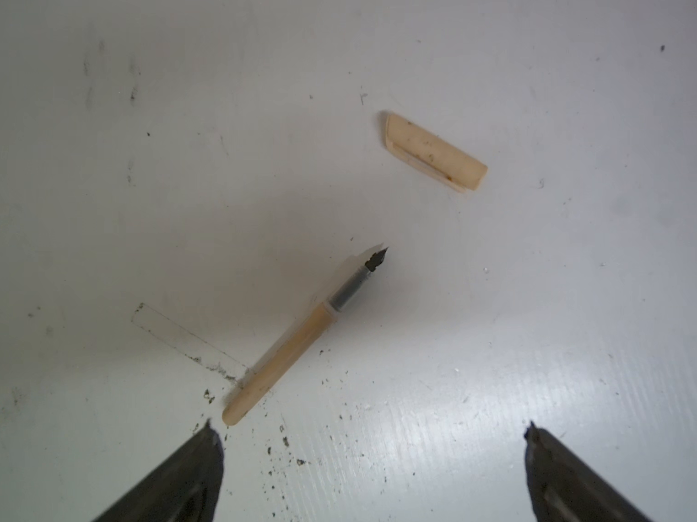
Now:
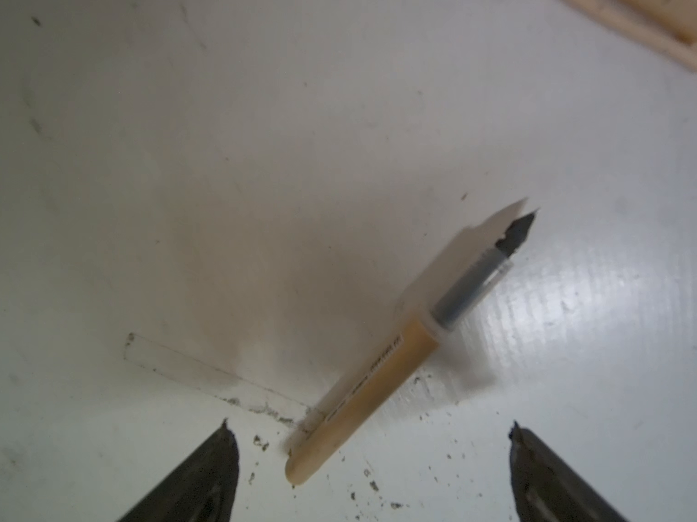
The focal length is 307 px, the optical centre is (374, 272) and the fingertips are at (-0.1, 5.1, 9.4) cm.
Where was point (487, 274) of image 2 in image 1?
[359, 278]
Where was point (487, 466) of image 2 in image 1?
[368, 427]
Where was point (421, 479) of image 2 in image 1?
[320, 437]
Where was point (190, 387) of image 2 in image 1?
[169, 346]
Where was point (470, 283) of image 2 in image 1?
[352, 285]
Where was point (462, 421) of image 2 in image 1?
[350, 387]
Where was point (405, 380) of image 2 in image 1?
[311, 345]
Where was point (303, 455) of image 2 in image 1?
[236, 401]
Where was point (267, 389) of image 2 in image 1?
[221, 352]
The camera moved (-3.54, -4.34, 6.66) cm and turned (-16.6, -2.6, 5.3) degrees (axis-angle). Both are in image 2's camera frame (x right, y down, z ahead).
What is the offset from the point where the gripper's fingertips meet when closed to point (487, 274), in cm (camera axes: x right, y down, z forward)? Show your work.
In image 1: (359, 278)
Lens distortion: small
With the camera's turn undone = (359, 278) rotated by (16.6, 2.6, -5.3) degrees = (369, 188)
Disparity in x = 369 - 487 = -118 px
Pixels from centre = 369 - 374 = -5 px
Depth = (focal length * move right - pixels from centre * move ahead) / disparity = (307 * (-3.54) - (-5) * 6.66) / (-118) = (-1086.78 - (-33.3)) / (-118) = -1053.48 / (-118) = 8.9 cm
Right of the camera = (x - centre x) * depth / focal length = (487 - 374) * 8.9 / 307 = 3.3 cm
Down from the camera = (y - centre y) * depth / focal length = (274 - 272) * 8.9 / 307 = 0.1 cm
From the fingertips = (right, down, depth) - fingertips = (3.3, 0.1, 8.9) - (-0.1, 5.1, 9.4) = (3.4, -5.0, -0.5) cm
Would closing now pinch that exact spot? no
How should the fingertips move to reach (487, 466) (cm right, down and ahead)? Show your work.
In image 1: (368, 427)
Lens distortion: small
With the camera's turn undone = (368, 427) rotated by (16.6, 2.6, -5.3) degrees = (391, 327)
Disparity in y = 327 - 466 = -139 px
Pixels from centre = 327 - 272 = 55 px
Depth = (focal length * move down - pixels from centre * move ahead) / disparity = (307 * (-4.34) - 55 * 6.66) / (-139) = (-1332.38 - 366.3) / (-139) = -1698.68 / (-139) = 12.2 cm
Right of the camera: about 4.5 cm
Down from the camera: about 7.2 cm
From the fingertips = (right, down, depth) - fingertips = (4.5, 7.2, 12.2) - (-0.1, 5.1, 9.4) = (4.6, 2.1, 2.8) cm
Would closing now pinch that exact spot? no
